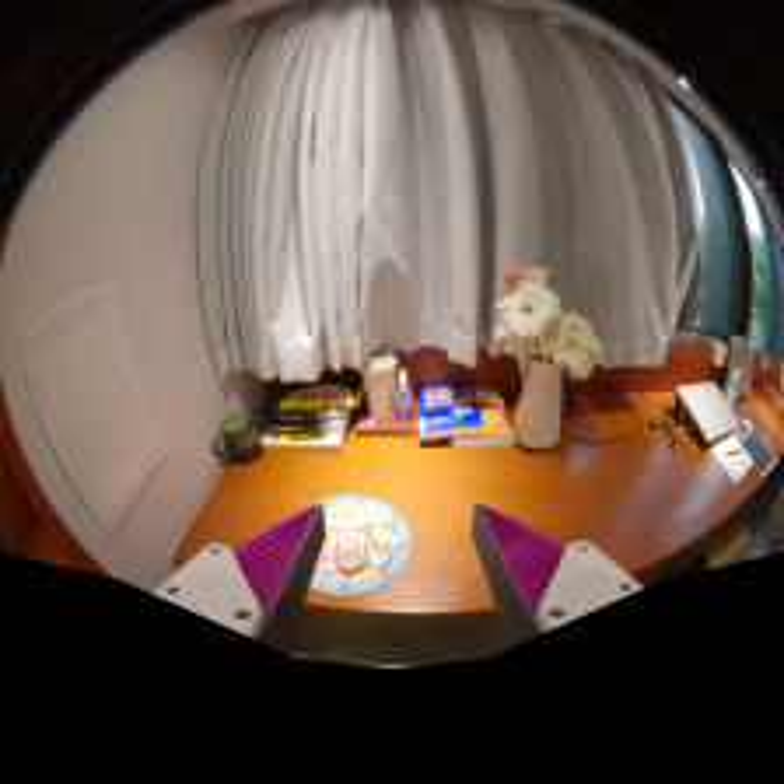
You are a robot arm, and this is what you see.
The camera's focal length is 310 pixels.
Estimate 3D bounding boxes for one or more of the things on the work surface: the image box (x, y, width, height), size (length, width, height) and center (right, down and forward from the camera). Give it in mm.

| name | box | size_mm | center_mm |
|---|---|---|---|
| round blue placemat | [312, 494, 98, 101] | [200, 159, 42] | [-52, 241, 478] |

